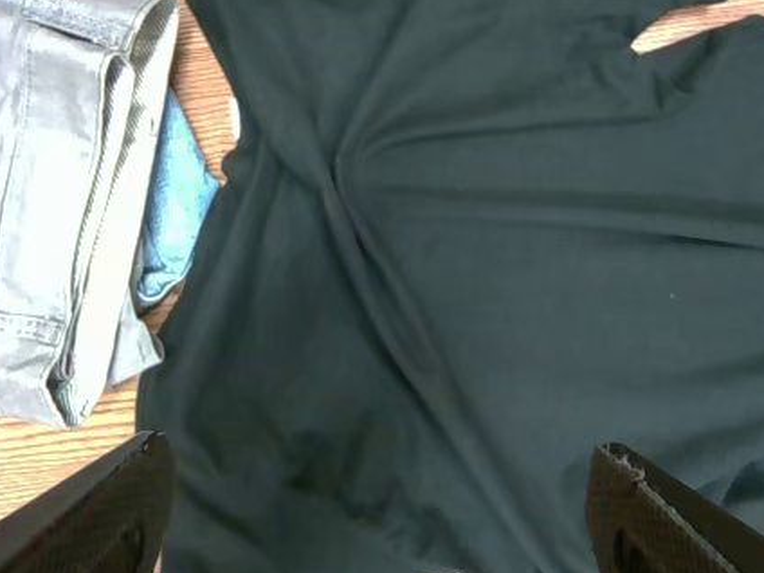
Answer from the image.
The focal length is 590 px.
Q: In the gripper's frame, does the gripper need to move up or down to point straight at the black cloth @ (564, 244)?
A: Move down.
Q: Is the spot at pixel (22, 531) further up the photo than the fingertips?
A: No.
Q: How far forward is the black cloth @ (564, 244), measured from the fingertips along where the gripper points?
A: About 10.2 inches.
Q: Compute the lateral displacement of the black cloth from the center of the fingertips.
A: Probably 4.4 inches to the right.
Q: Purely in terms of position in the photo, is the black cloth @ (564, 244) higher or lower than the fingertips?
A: The black cloth @ (564, 244) is higher in the photo.
